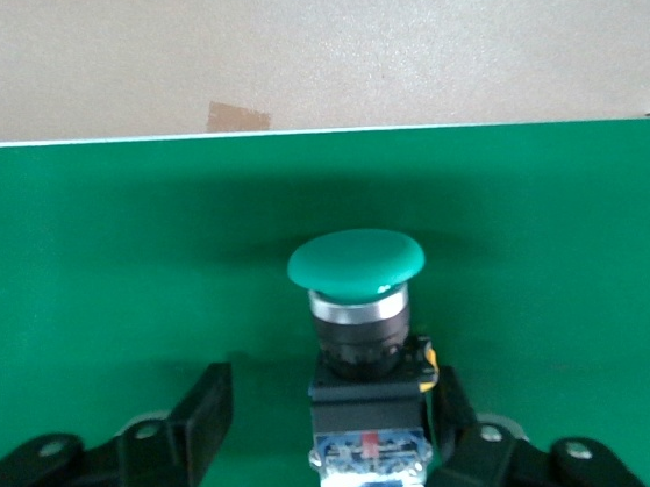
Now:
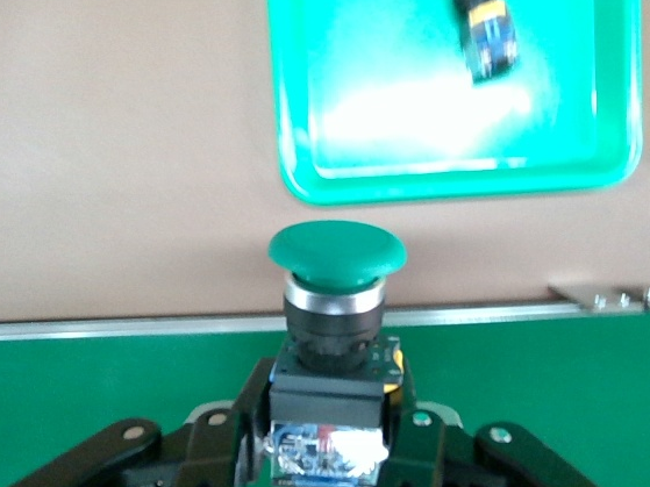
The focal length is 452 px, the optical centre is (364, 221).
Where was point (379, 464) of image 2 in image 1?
moved
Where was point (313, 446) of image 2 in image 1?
moved
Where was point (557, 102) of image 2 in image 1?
out of view
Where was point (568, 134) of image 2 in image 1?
out of view
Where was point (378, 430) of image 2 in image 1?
moved
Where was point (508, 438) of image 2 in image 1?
on the gripper
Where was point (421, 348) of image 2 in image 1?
[435, 179]
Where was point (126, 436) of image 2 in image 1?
on the gripper
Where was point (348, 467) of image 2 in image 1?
moved
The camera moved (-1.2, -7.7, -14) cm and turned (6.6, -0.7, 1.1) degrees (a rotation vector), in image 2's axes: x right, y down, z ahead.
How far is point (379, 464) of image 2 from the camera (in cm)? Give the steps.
Match in image 1: it moved, so can't triangulate
Estimated depth ≈ 12.6 cm
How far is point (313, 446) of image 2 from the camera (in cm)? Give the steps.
Match in image 1: it moved, so can't triangulate
Estimated depth ≈ 12.6 cm
